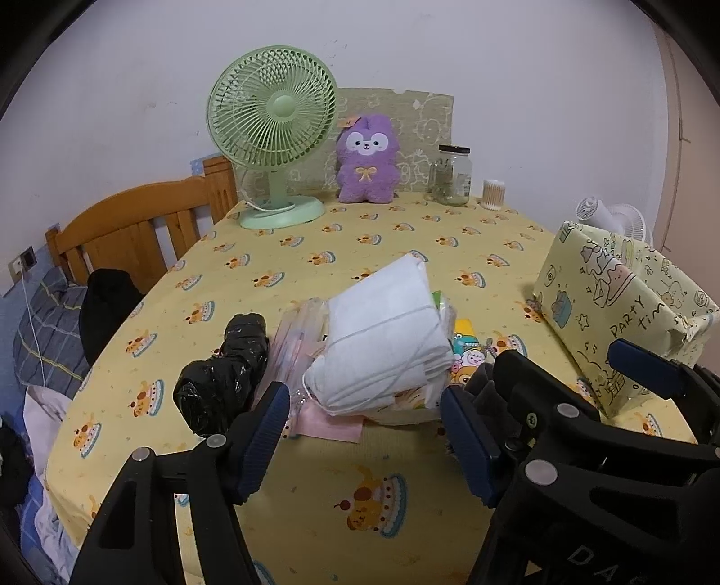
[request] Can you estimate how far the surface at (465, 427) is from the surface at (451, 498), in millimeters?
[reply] roughly 74 mm
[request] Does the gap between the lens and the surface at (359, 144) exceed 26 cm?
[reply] yes
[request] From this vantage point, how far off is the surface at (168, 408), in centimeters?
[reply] roughly 16.0 cm
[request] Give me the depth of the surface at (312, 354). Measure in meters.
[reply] roughly 0.178 m
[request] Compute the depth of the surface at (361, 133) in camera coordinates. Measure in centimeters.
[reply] roughly 51.1 cm
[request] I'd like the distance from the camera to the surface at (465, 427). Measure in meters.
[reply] roughly 0.081 m
